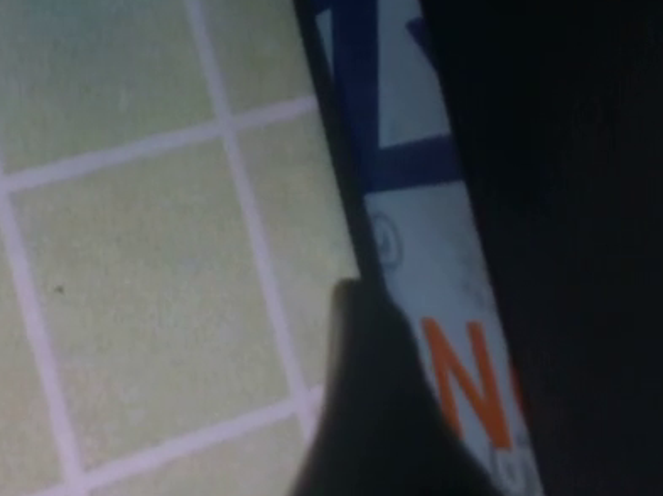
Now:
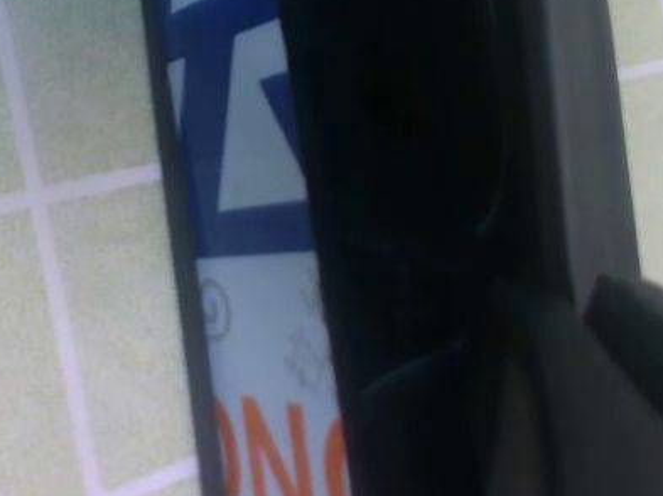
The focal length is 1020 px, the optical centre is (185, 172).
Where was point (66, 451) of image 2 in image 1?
[269, 352]
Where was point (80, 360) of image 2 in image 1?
[275, 271]
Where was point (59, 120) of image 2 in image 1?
[241, 55]
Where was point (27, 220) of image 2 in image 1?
[219, 147]
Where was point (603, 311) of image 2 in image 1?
on the gripper
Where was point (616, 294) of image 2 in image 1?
on the gripper
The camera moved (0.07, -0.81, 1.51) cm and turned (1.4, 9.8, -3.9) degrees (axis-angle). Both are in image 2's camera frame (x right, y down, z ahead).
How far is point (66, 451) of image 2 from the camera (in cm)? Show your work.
Match in image 1: (269, 352)
Lens distortion: small
Corrected for the turn = (269, 352) rotated by (-1.4, -9.8, 3.9) degrees = (81, 378)
Parallax in y = 378 − 451 = -73 px
Pixels from centre = 378 − 172 = 206 px
Depth = (focal length × move down − pixels from centre × move ahead) ÷ parallax = (1020 × (-0.81) − 206 × 1.51) ÷ (-73) = (-826.2 − 311.06) ÷ (-73) = -1137.26 ÷ (-73) = 15.6 cm
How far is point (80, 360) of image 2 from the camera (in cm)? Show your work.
Match in image 1: (275, 271)
Lens distortion: small
Corrected for the turn = (275, 271) rotated by (-1.4, -9.8, 3.9) degrees = (92, 296)
Parallax in y = 296 − 360 = -64 px
Pixels from centre = 296 − 172 = 124 px
Depth = (focal length × move down − pixels from centre × move ahead) ÷ parallax = (1020 × (-0.81) − 124 × 1.51) ÷ (-64) = (-826.2 − 187.24) ÷ (-64) = -1013.44 ÷ (-64) = 15.8 cm
